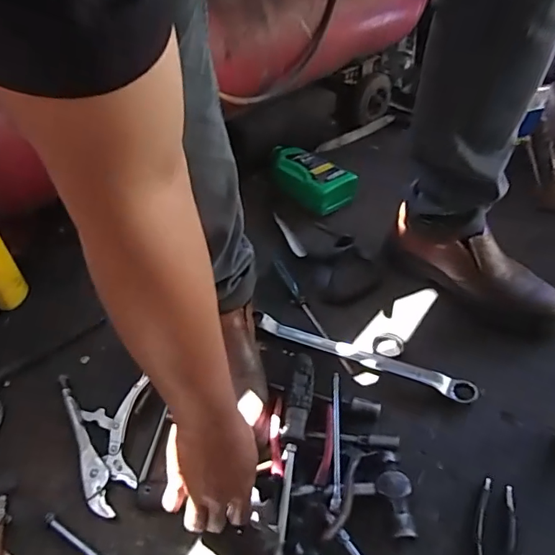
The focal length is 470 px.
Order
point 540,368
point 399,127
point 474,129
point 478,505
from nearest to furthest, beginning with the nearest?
point 478,505 → point 474,129 → point 540,368 → point 399,127

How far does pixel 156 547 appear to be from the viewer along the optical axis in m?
0.51

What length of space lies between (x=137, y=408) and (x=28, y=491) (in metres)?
0.17

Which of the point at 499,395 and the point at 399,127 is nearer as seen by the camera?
the point at 499,395

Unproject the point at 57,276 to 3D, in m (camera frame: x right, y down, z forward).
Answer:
(-0.399, -0.001, 0.828)

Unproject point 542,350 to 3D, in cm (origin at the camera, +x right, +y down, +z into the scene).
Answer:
(36.3, 10.4, 68.5)

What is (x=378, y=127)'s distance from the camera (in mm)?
1221

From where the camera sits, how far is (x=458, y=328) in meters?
0.74

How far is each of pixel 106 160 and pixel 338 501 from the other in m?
0.45

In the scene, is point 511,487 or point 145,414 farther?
point 145,414

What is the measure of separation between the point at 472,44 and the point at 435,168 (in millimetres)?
141

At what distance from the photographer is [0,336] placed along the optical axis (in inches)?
30.17

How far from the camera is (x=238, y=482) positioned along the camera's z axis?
0.45 meters

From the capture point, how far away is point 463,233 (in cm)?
71.6

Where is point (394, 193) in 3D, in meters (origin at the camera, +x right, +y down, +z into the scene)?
(0.274, -0.196, 1.176)

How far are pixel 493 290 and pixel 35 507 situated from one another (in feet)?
2.29

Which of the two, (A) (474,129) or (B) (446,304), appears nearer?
(A) (474,129)

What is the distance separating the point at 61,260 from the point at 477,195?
68.4cm

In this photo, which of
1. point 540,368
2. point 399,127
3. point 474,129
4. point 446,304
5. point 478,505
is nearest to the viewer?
point 478,505

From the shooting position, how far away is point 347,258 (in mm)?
837

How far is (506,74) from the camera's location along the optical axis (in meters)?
0.57

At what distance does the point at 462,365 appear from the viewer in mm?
694

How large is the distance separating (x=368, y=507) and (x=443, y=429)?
0.14m
